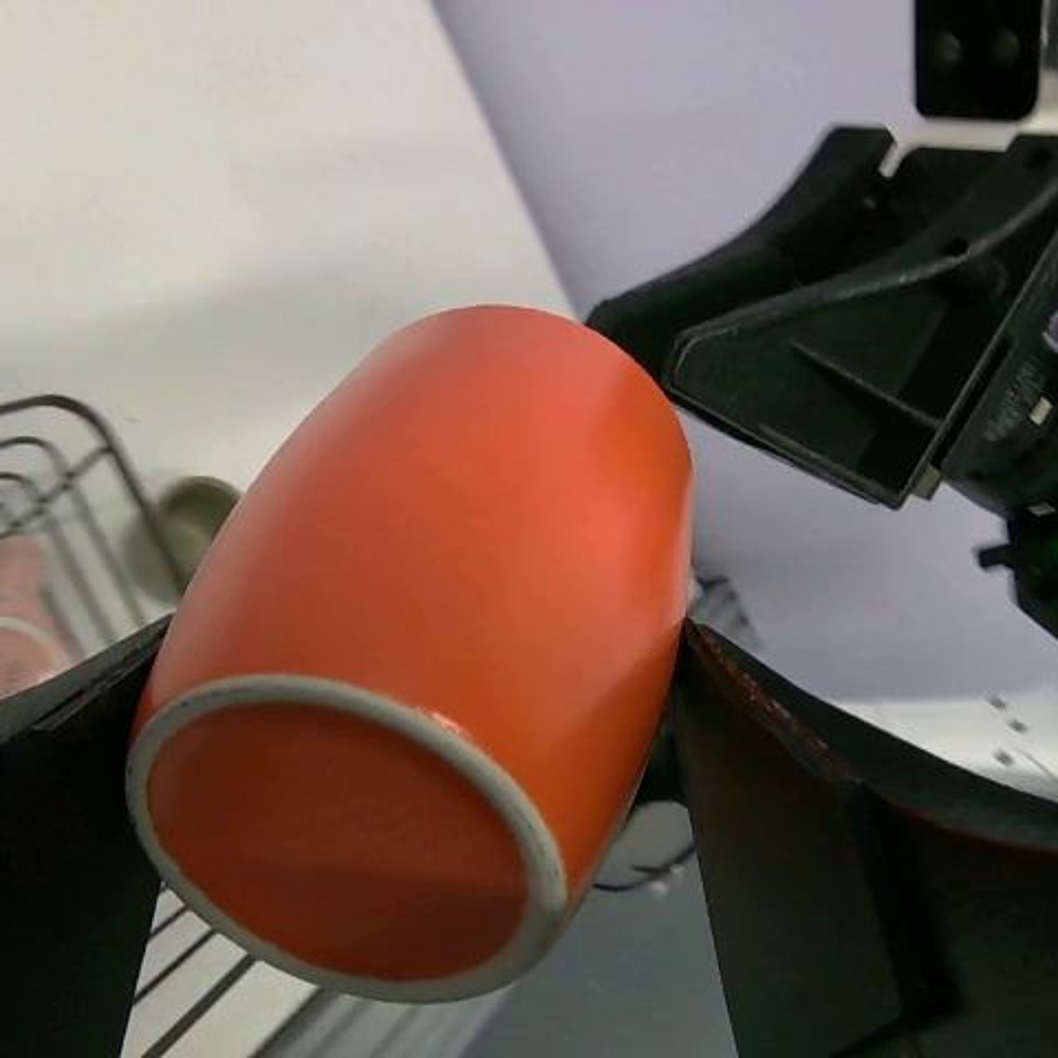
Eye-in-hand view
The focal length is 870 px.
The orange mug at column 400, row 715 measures 65mm across.
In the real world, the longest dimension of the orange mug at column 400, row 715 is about 115mm.
